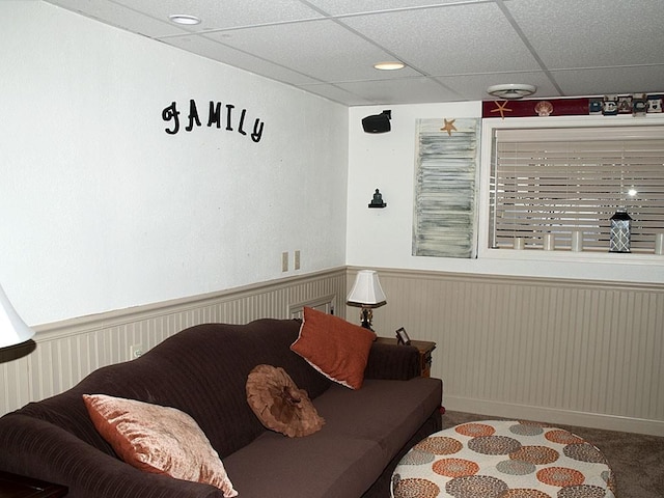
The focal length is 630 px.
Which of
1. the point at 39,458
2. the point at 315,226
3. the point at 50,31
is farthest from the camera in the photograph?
the point at 315,226

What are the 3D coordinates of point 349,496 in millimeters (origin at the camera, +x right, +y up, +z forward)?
(71, -1031, 2621)

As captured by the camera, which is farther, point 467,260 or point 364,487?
point 467,260

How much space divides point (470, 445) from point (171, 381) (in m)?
1.46

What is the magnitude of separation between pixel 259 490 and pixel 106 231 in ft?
4.32

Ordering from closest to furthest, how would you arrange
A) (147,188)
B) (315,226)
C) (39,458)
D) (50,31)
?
(39,458) < (50,31) < (147,188) < (315,226)

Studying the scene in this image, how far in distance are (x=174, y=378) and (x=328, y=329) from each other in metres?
1.28

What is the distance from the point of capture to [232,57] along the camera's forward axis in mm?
3422

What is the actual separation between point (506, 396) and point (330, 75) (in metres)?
2.78

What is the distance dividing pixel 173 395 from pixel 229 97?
69.5 inches

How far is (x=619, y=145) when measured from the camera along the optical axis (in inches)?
179

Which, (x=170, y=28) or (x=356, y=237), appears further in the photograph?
(x=356, y=237)

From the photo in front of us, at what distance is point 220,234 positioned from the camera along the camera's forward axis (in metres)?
3.62

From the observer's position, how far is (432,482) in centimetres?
267

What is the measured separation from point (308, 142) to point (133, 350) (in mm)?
2164

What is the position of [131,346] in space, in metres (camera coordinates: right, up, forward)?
(-0.95, -0.46, 2.97)

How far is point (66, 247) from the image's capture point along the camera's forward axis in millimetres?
2652

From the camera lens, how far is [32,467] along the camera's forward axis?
6.73 ft

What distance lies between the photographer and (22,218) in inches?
96.3

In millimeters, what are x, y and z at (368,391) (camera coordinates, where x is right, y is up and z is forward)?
(223, -862, 3805)

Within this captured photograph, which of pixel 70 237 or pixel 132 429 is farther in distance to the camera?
pixel 70 237

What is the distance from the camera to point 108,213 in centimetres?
285

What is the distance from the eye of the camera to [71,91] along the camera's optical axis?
103 inches
